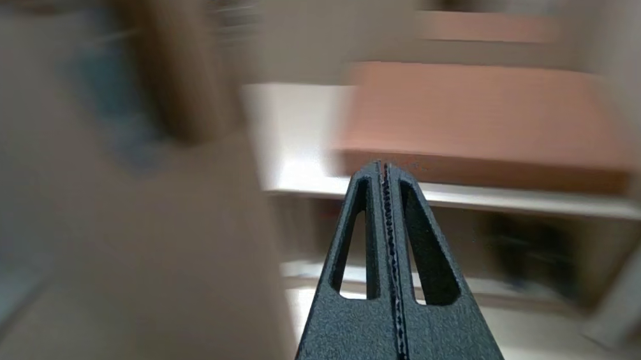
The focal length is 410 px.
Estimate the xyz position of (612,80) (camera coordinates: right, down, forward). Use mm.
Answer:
(801, -273, 1087)

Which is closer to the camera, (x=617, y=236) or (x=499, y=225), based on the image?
(x=617, y=236)

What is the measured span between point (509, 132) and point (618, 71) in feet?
1.359

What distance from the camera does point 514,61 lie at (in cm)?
119.0

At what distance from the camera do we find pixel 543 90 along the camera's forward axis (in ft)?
3.462

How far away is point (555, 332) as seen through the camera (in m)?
1.086

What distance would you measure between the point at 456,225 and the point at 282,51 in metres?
0.788

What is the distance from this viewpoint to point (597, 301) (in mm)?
1066

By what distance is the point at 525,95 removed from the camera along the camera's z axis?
1.044 m

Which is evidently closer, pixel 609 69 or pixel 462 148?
pixel 462 148

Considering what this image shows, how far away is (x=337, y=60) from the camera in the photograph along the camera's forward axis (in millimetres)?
1302

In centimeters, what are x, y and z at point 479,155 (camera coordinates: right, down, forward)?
(35.1, -5.4, 89.0)

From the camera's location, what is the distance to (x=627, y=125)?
94.0cm

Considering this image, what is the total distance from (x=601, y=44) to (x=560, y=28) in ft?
0.408

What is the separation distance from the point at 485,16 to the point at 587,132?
44.3cm

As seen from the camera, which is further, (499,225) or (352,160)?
(499,225)

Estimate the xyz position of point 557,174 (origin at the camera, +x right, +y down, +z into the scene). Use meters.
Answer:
(0.521, -0.012, 0.872)

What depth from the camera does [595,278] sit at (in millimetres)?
1078

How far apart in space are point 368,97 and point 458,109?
23.4cm

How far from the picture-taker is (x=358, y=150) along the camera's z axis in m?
0.940

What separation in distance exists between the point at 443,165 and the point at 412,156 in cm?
7.3
